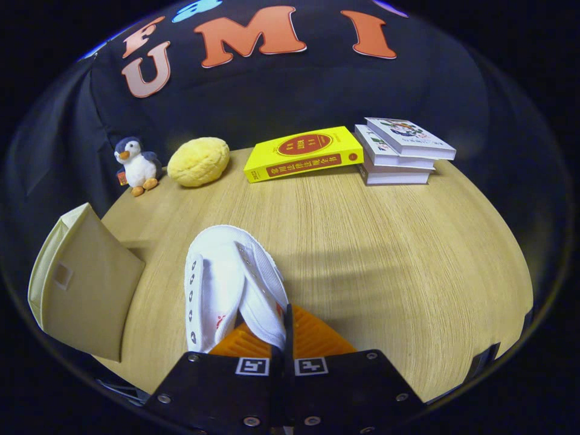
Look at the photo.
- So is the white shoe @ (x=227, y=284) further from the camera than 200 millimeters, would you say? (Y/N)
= N
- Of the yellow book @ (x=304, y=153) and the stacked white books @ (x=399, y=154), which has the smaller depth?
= stacked white books
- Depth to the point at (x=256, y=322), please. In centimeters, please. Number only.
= 10.1
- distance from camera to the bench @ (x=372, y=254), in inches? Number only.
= 10.3
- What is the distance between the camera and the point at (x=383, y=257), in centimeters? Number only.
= 25.5
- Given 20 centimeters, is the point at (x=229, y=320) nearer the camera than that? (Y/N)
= Y
